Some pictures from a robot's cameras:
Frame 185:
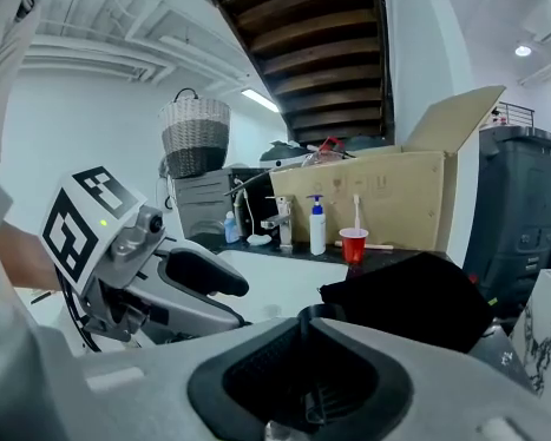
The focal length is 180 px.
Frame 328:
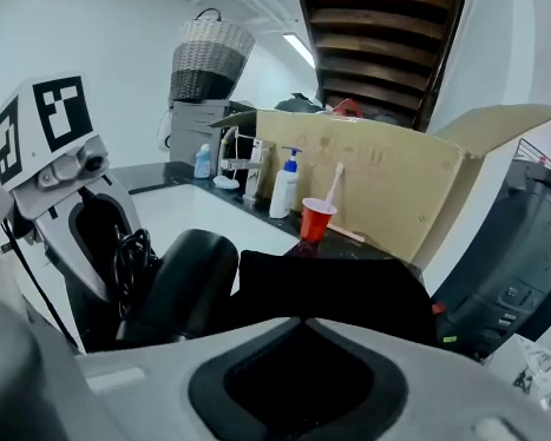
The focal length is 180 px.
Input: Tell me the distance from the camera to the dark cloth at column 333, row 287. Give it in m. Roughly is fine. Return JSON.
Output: {"result_m": 0.3}
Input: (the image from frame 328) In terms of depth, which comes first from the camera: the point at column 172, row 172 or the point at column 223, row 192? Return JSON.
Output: {"result": "point at column 223, row 192"}
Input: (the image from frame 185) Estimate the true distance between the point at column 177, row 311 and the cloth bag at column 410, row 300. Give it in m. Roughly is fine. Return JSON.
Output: {"result_m": 0.4}
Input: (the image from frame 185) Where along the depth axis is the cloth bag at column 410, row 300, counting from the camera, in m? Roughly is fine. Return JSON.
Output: {"result_m": 0.3}
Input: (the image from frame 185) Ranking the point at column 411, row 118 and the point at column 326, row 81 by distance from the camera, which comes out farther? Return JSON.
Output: {"result": "point at column 326, row 81"}
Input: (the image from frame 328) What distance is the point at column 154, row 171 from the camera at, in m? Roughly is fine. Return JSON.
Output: {"result_m": 0.6}
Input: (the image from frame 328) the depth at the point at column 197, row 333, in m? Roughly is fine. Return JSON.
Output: {"result_m": 0.1}
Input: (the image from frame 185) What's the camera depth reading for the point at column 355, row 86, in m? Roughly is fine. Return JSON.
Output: {"result_m": 1.5}
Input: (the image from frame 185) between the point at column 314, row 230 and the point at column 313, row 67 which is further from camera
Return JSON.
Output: {"result": "point at column 313, row 67"}
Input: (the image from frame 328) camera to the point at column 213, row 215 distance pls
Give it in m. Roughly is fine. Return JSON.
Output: {"result_m": 0.4}
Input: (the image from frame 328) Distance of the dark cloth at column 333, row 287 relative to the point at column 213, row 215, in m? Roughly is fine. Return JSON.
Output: {"result_m": 0.3}
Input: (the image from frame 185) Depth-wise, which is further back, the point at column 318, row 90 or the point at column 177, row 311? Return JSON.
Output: {"result": "point at column 318, row 90"}
